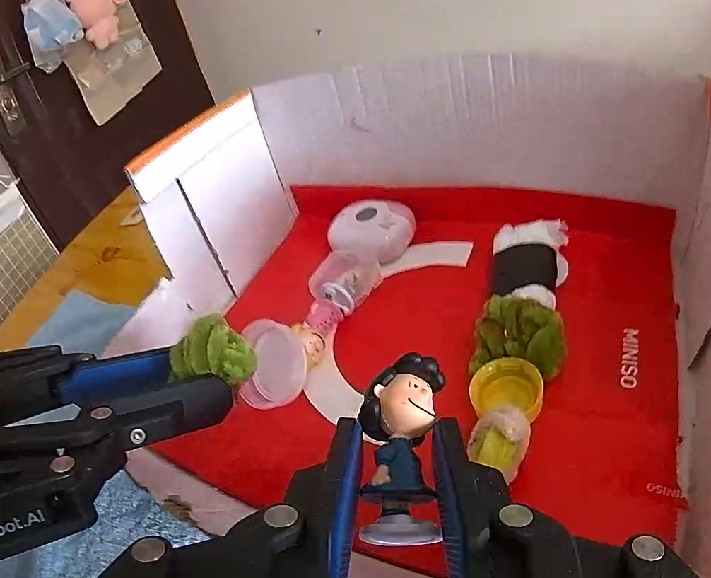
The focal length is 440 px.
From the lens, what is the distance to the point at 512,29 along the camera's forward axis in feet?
3.167

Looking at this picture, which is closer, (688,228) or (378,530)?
(378,530)

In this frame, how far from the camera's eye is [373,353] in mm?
214

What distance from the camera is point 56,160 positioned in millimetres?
1014

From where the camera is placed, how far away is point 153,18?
1189 millimetres

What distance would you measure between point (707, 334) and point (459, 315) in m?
0.123

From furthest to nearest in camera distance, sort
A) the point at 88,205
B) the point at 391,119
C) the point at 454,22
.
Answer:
the point at 88,205, the point at 454,22, the point at 391,119

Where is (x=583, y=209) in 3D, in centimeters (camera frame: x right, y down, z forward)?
(12.8, -4.8, 22.2)

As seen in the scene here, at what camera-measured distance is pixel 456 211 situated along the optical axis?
264 millimetres

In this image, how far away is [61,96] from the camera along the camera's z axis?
974 mm

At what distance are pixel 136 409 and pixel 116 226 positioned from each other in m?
0.437

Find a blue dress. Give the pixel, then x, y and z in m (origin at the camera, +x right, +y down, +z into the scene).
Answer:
[401,428], at (0.012, 0.037, 0.112)

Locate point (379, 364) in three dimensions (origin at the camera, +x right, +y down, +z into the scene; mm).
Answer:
(11, 36, 208)

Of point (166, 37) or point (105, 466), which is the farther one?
point (166, 37)

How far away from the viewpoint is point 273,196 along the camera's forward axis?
307 mm

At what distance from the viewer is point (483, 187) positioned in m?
0.247

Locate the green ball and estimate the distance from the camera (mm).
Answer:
(210, 349), 148 mm

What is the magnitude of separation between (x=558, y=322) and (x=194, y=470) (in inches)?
6.92
